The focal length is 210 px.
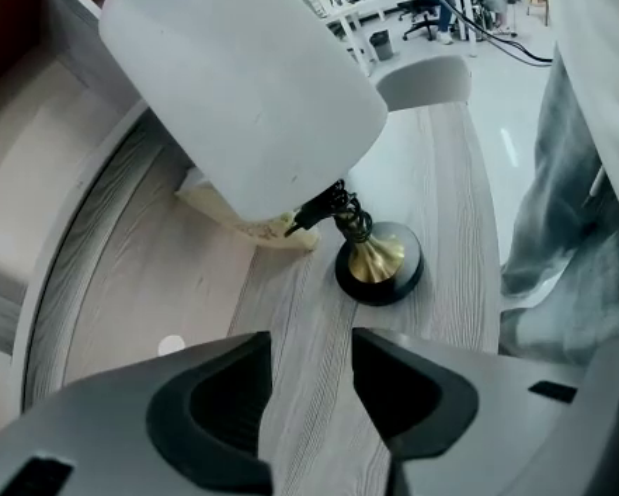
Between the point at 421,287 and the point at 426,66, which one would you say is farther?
the point at 426,66

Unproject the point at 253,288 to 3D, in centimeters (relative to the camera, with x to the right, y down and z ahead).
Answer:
(-11.9, 8.8, 44.2)

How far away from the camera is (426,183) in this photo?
0.356 meters

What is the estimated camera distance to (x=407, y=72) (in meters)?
0.478

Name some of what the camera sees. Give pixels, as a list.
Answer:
- white cylindrical shade (249, 73)

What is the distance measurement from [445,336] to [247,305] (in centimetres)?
36.1

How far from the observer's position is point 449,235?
0.301m

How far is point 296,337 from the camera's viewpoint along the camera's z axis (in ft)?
1.161

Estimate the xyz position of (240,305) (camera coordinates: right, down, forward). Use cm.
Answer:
(-14.8, 12.6, 43.9)

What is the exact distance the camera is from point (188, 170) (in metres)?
0.329

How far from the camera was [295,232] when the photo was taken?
36.1 cm

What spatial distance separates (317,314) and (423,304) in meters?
0.168

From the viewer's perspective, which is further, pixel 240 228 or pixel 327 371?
pixel 240 228

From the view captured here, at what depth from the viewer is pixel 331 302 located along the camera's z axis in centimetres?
35.2

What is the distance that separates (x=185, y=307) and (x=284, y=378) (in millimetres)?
216

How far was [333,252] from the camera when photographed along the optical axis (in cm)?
39.0

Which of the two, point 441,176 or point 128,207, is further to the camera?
point 441,176

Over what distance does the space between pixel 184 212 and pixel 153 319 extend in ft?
0.635
